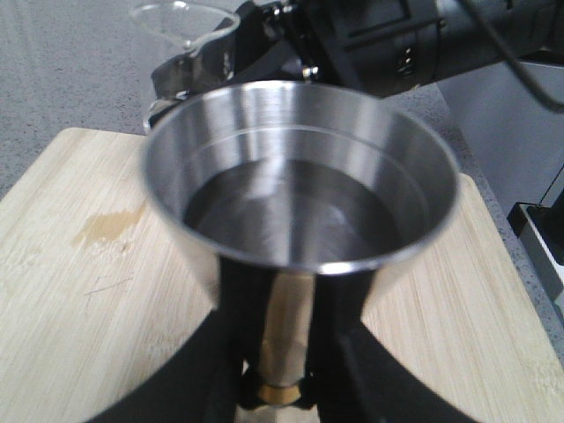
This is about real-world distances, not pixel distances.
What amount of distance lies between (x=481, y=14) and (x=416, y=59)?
0.118ft

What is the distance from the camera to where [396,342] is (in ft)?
0.627

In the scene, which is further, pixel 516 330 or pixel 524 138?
pixel 524 138

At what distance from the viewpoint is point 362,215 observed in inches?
3.60

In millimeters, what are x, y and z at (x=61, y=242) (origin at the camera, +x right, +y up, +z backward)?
(-108, -24, -214)

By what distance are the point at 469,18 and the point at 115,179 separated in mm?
205

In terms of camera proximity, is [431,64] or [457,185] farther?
[431,64]

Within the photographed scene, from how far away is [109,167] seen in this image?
0.262m

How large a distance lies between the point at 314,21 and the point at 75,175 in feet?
0.523

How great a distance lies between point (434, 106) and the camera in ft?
1.372

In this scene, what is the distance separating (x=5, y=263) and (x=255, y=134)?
172 mm

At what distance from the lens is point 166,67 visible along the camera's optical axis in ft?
0.656

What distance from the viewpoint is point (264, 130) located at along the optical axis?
0.087m

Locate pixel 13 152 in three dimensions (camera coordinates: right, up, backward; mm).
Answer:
(-180, 28, -293)

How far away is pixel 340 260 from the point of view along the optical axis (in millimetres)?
93

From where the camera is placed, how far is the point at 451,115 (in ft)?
1.331

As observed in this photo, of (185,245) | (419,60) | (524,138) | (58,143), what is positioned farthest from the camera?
(524,138)
